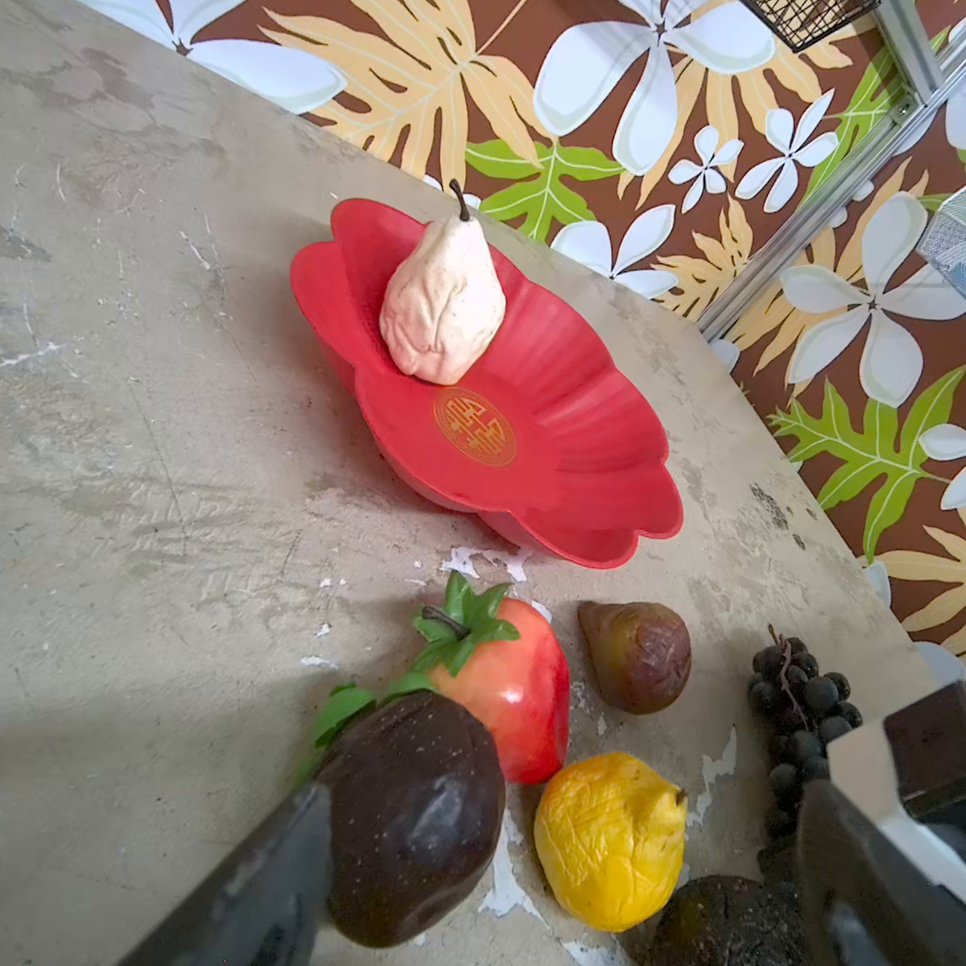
Q: What's nearer the camera in this picture, the dark avocado located at [414, 782] or the pear located at [443, 303]?
A: The dark avocado.
Q: What's nearer the camera in this picture, the red apple or the fruit bowl?
A: The red apple.
Q: Am I right that the pear located at [443, 303] is wider than 3 cm?
A: Yes.
